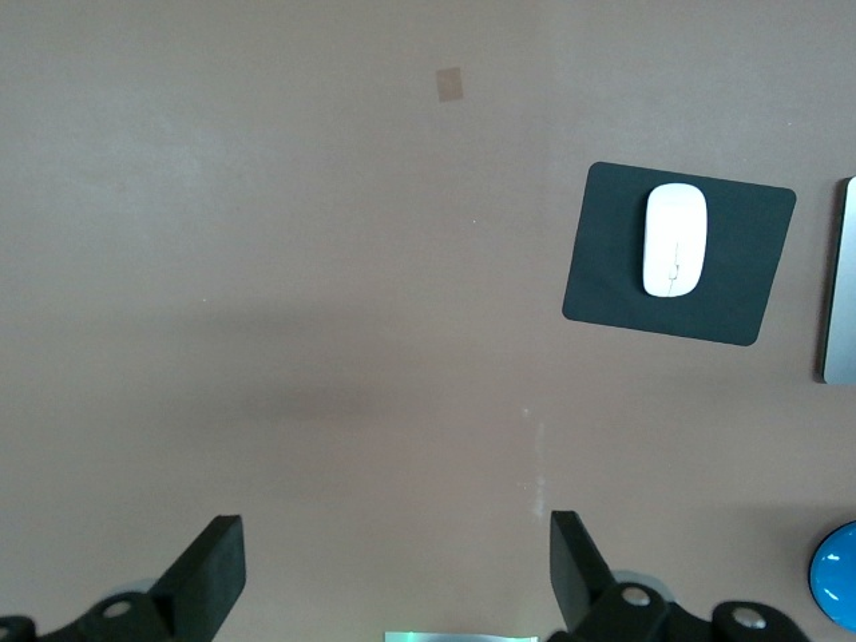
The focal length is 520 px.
To face the white mouse head-on, the hand should translate 24.6 cm right and 13.8 cm up.
The fingertips would come level with the white mouse after a forward move of 35.0 cm.
